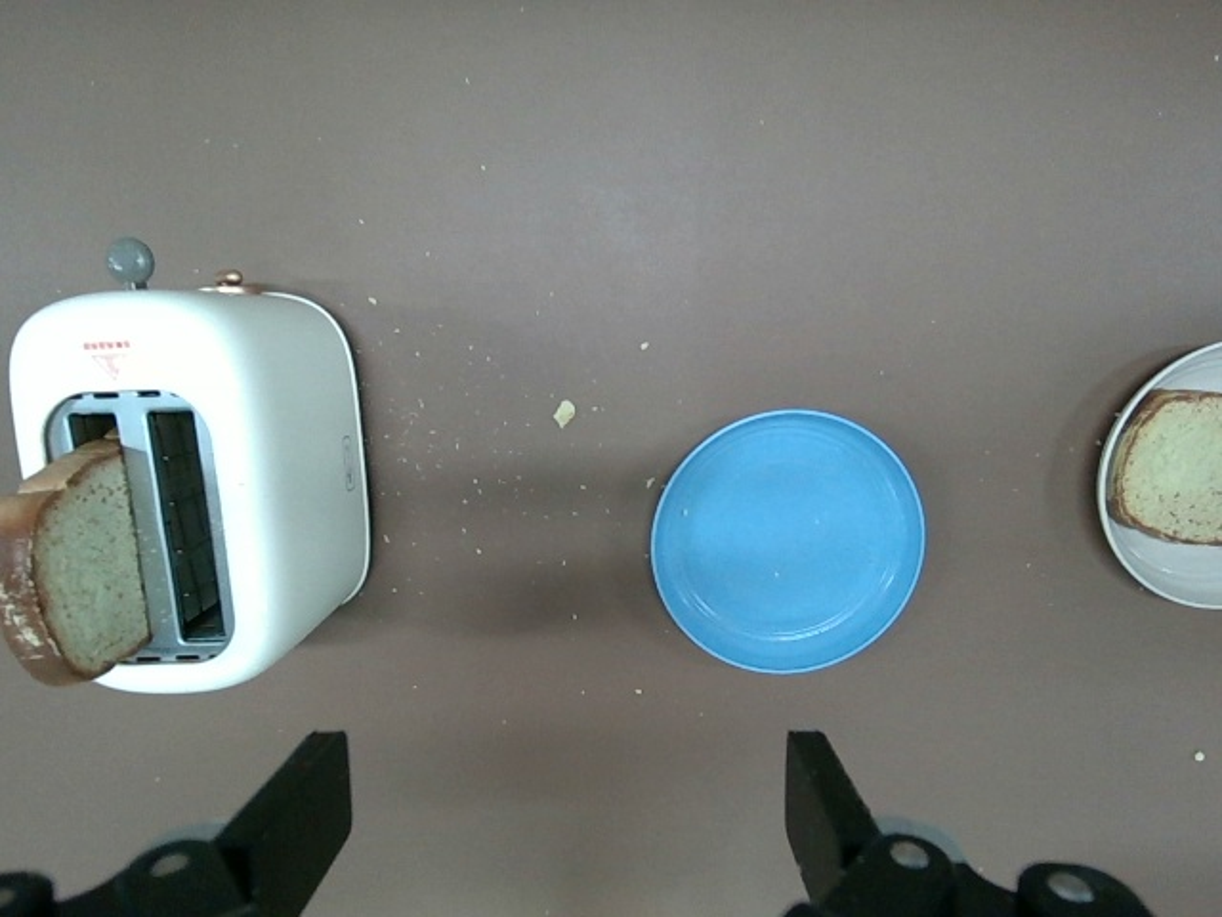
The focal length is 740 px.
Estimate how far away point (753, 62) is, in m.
0.498
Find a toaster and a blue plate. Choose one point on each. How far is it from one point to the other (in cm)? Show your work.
Toaster: pixel (222, 383), depth ≈ 38.0 cm
Blue plate: pixel (787, 549), depth ≈ 55.6 cm
Difference across the image ≈ 34.8 cm
Depth difference = 55.6 − 38.0 = 17.6 cm
Distance = √(difference across the image² + depth difference²) = √(34.8² + 17.6²) = 39.0 cm
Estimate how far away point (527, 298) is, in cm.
52.8
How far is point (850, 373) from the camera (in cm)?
53.7
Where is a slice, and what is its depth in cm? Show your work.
Pixel: (73, 612)
Opposite edges: (51, 464), (83, 679)
Size in the image = √((83 − 51)² + (679 − 464)²) = 217 px
Real size ≈ 10.5 cm
Distance = focal length × real size / size in the image = 740 × 10.5 / 217 = 35.8 cm
